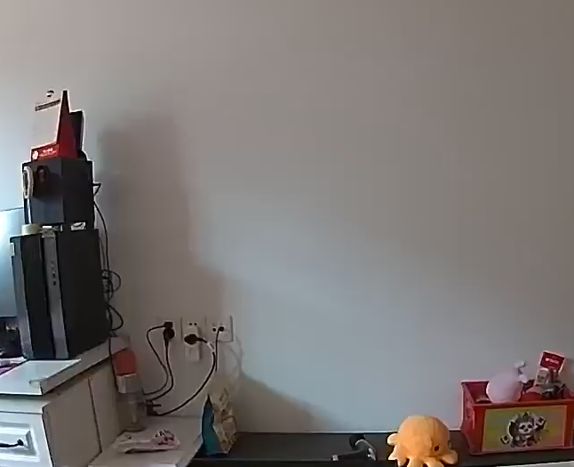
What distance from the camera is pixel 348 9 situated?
1.682 metres

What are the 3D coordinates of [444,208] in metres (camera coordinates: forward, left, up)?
(1.632, -0.478, 0.083)

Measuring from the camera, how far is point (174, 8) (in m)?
1.763

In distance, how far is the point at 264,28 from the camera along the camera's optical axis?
171.9cm

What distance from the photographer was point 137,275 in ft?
5.782

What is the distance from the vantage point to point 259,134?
1714 millimetres

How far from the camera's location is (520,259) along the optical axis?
159.5cm

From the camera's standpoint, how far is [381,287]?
165.5 centimetres

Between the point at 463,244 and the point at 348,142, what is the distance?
18.44 inches

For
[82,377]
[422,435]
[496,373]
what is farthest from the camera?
[496,373]

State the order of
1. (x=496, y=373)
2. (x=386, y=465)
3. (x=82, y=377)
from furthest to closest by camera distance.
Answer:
1. (x=496, y=373)
2. (x=82, y=377)
3. (x=386, y=465)

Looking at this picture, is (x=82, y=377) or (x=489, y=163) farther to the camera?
(x=489, y=163)

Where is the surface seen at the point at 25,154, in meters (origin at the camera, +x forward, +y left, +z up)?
(1.836, 0.951, 0.315)

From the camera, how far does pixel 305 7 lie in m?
1.701

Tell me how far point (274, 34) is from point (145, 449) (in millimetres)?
1342

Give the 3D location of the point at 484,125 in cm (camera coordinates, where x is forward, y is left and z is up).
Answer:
(161.8, -60.7, 35.0)

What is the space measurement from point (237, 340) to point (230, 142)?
0.626 meters

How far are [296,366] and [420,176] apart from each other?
0.704 m

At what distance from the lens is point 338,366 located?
166.7 cm

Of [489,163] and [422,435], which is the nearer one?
[422,435]

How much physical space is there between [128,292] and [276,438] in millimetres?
681

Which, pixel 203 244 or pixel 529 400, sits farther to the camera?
pixel 203 244

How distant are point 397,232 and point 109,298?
964 millimetres
